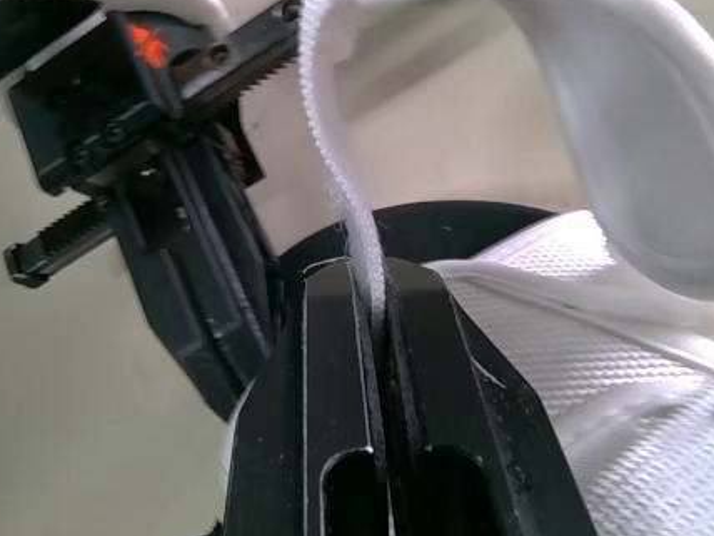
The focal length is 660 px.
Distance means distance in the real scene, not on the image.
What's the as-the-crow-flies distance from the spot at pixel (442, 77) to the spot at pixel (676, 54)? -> Around 137 mm.
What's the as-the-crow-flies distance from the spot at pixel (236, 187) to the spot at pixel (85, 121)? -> Around 36 mm.
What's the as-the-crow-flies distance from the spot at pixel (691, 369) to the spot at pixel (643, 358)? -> Around 7 mm.
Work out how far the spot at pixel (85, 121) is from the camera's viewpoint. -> Around 133 mm.
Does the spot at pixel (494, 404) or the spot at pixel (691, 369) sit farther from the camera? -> The spot at pixel (691, 369).
